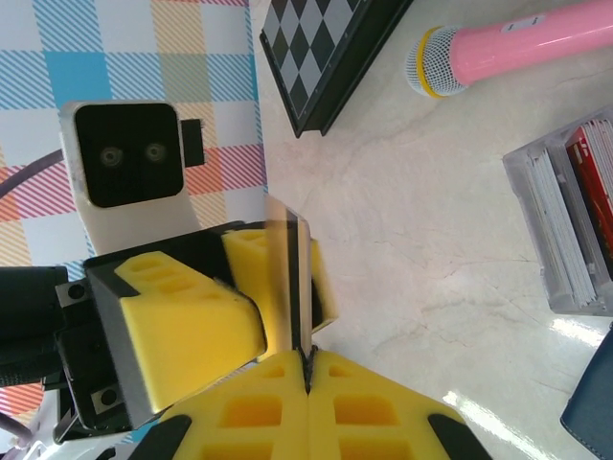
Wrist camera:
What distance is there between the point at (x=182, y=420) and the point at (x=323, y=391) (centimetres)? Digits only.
2.5
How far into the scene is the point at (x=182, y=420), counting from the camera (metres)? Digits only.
0.061
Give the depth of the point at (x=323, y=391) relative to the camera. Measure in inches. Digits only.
2.8
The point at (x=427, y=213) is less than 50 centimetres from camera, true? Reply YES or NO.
YES
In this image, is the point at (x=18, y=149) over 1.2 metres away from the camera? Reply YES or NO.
NO
